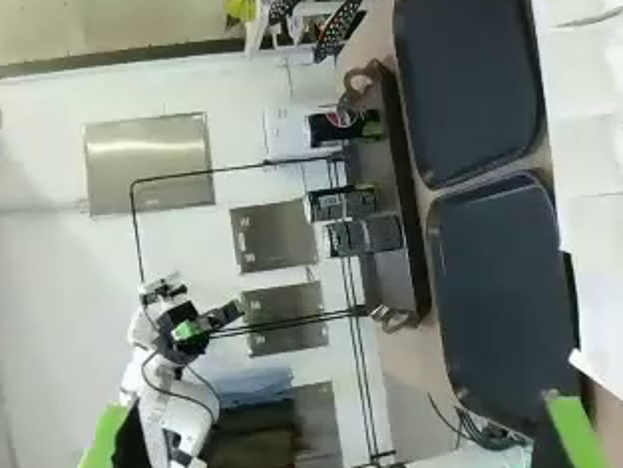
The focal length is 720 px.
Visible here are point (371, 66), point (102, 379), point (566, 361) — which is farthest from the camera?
point (102, 379)

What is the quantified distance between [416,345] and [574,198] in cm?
58.8

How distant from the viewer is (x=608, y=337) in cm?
50.9

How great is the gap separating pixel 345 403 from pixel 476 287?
4187 millimetres

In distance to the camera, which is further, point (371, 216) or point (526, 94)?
point (371, 216)

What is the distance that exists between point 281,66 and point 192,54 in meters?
0.620

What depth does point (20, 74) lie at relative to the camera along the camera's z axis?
14.941 feet

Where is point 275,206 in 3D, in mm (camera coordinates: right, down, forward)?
(-241, -186, 4819)

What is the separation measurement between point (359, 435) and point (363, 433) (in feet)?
0.101

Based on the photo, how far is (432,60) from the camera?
2.795ft

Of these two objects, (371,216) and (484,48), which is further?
(371,216)

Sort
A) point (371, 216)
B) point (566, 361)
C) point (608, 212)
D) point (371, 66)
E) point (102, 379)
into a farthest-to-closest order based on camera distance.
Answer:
point (102, 379)
point (371, 216)
point (371, 66)
point (566, 361)
point (608, 212)

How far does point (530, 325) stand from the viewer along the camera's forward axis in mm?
698

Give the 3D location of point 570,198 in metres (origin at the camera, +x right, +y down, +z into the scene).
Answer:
(0.199, -0.027, 0.531)

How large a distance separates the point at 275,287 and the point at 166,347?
3.673 meters

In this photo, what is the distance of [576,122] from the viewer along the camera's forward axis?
508 mm

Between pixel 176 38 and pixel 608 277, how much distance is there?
4.559 metres

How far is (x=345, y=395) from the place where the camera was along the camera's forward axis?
4.865 meters

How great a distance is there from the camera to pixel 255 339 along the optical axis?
15.730 ft

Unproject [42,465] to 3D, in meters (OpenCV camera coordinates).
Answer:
(-1.807, 1.564, 4.460)

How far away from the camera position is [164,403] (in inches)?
46.67

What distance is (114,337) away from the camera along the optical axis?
4594mm

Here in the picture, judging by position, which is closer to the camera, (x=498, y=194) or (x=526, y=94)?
(x=526, y=94)
